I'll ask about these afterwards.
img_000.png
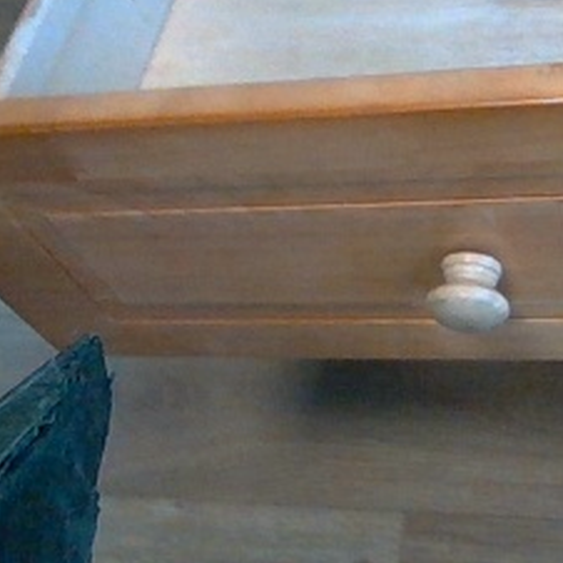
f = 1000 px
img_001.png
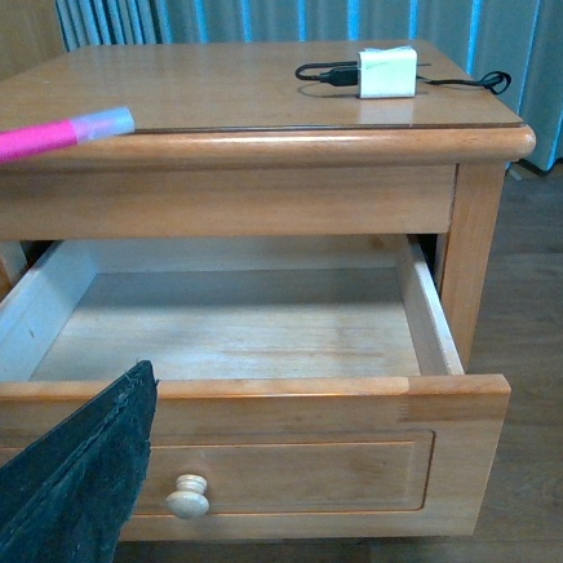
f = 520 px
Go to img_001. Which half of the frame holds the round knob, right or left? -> Left.
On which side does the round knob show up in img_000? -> Right.
